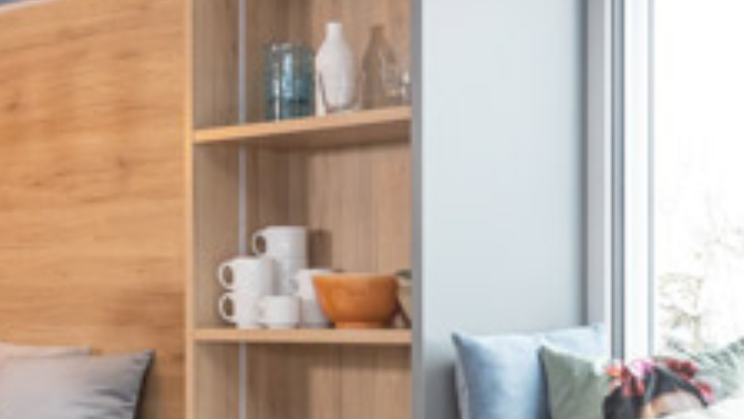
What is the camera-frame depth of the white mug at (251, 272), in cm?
359.4
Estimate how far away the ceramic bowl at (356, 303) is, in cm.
343.8
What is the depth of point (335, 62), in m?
3.50
